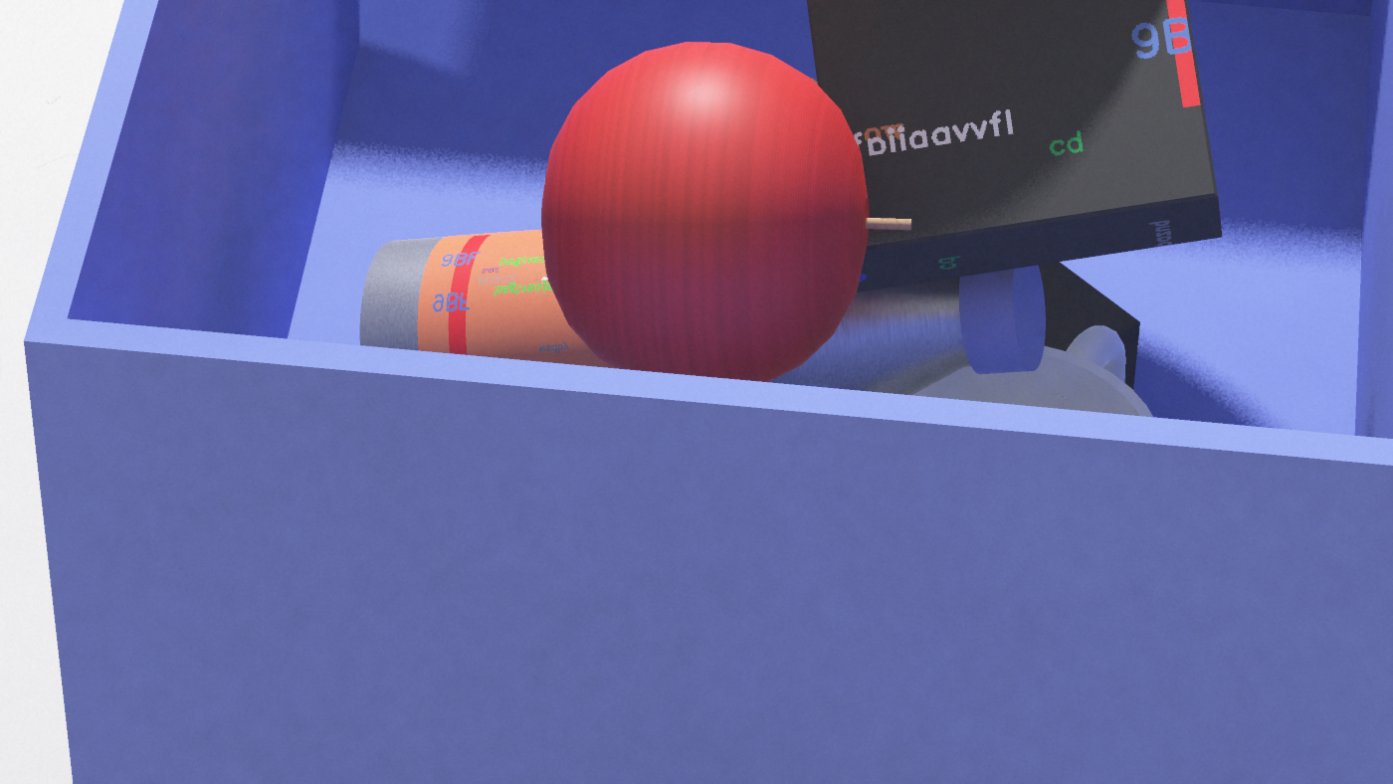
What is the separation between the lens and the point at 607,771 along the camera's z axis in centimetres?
115.8

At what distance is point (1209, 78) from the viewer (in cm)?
147.0

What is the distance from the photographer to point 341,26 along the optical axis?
1.439 m

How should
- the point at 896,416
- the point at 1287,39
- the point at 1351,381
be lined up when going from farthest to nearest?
the point at 1287,39 → the point at 1351,381 → the point at 896,416

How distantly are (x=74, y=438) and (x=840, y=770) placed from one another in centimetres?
18.5

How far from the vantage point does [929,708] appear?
1.131 metres

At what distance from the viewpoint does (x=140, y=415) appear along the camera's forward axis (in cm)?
109.4

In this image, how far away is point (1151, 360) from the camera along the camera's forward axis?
4.561 feet

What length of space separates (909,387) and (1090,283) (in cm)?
18.9

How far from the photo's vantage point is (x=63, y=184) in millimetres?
1438

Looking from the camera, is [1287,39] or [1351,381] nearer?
[1351,381]

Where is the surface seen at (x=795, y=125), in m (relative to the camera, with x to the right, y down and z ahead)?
(0.022, -0.059, 1.145)

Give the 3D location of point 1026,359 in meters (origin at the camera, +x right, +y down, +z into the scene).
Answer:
(0.078, -0.008, 1.225)

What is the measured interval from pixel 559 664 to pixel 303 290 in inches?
11.60

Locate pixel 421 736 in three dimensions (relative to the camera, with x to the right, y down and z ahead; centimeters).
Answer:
(-6.1, 7.7, 115.7)

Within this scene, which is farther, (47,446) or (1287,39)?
(1287,39)

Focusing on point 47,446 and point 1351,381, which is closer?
point 47,446

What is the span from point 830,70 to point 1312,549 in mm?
193

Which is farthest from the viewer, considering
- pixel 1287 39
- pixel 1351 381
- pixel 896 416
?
pixel 1287 39

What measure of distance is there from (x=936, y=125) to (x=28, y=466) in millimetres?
292

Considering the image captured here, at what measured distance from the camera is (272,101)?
1330 millimetres

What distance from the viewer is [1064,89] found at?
1200 millimetres
